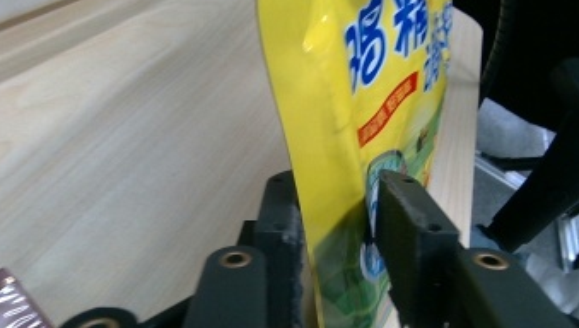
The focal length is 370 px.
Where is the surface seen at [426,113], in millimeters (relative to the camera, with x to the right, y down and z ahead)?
(61, -23, 163)

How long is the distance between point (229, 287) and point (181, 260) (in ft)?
0.36

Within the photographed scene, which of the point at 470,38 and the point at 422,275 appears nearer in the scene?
the point at 422,275

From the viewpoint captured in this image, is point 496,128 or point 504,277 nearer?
point 504,277

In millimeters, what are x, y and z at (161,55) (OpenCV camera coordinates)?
(-80, -68, 236)

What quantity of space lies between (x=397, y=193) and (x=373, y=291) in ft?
0.12

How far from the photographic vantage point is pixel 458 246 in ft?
0.24

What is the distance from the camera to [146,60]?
229 millimetres

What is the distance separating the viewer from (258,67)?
0.26m

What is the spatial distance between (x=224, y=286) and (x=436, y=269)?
0.04 meters

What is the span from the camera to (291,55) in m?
0.07

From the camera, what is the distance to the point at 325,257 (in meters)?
0.09

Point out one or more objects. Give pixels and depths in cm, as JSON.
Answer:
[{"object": "yellow pouch", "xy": [356, 108], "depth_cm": 8.9}]

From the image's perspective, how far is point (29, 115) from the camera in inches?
7.12

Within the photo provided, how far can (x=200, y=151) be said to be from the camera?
20.1 centimetres

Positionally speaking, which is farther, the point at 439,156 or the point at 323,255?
the point at 439,156

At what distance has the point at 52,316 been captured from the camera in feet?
0.44

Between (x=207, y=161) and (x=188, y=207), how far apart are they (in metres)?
0.03
